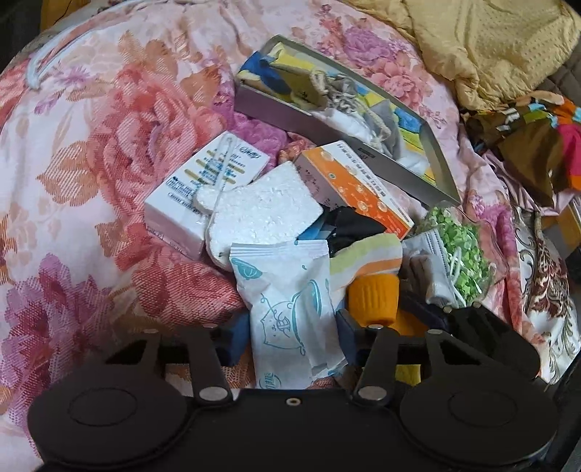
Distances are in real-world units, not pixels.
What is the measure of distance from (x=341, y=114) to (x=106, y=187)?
0.234 metres

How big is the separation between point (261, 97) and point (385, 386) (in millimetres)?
291

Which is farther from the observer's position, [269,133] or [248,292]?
[269,133]

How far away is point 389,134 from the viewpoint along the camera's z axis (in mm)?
305

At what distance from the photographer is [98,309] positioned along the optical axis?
0.124 metres

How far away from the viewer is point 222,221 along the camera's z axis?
16.8 cm

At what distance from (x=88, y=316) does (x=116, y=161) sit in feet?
0.354

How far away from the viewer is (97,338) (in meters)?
0.115

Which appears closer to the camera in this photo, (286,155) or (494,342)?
(494,342)

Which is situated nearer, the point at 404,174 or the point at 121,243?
the point at 121,243

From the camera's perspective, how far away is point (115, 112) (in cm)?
14.2

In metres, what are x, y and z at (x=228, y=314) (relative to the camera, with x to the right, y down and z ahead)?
(-0.040, 0.039, 0.160)

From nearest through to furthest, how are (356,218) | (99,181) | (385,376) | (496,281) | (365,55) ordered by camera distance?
(385,376) < (99,181) < (356,218) < (496,281) < (365,55)

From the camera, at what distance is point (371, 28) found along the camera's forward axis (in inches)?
18.25

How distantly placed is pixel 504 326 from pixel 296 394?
0.614 ft

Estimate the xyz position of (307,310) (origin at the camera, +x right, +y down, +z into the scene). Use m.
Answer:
(0.008, 0.034, 0.153)

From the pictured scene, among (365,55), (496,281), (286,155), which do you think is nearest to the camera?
(286,155)

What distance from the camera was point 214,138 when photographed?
0.746 ft

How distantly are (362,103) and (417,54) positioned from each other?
0.456 metres

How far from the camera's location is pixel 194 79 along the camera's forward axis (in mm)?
236

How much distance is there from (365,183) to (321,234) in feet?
0.318

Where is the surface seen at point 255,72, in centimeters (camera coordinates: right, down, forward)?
(-4.8, -22.4, 28.8)

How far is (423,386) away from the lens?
59 mm
